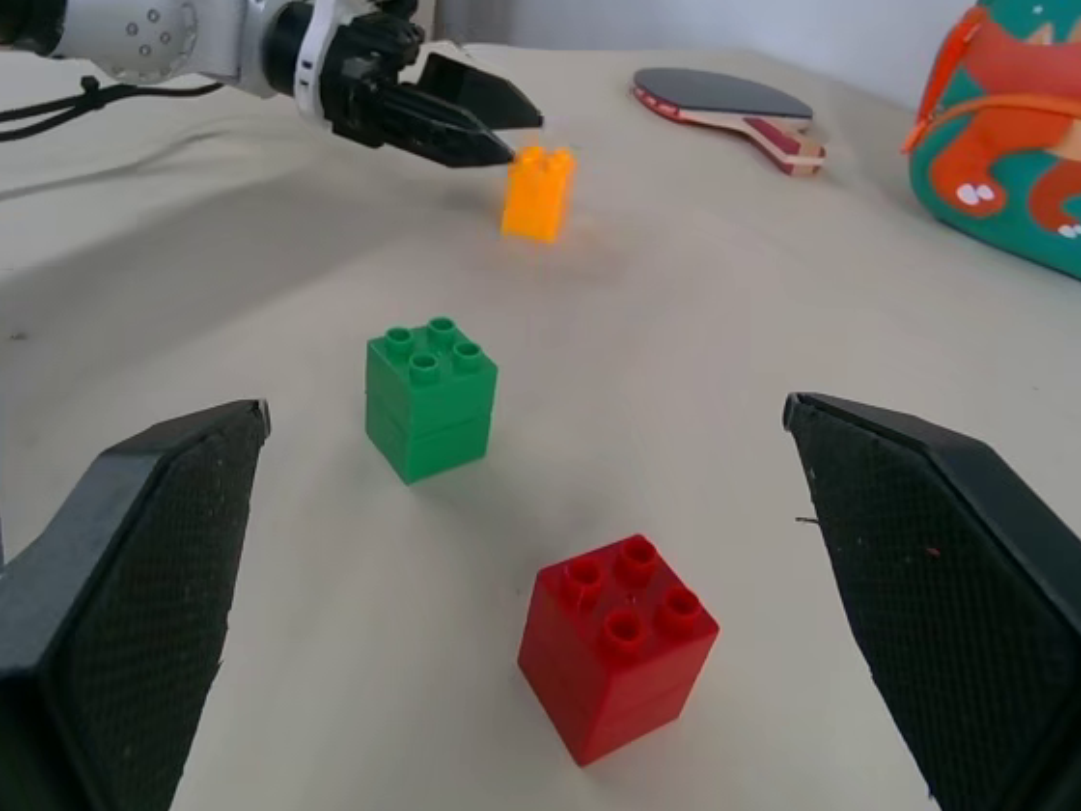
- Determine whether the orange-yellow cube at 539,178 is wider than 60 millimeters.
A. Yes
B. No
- B
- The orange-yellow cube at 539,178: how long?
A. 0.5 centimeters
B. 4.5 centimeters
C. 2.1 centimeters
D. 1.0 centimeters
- B
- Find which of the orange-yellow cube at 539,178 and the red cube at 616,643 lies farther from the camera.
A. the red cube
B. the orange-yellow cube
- B
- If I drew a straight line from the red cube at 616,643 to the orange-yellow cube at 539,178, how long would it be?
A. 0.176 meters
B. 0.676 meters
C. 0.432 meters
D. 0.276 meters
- D
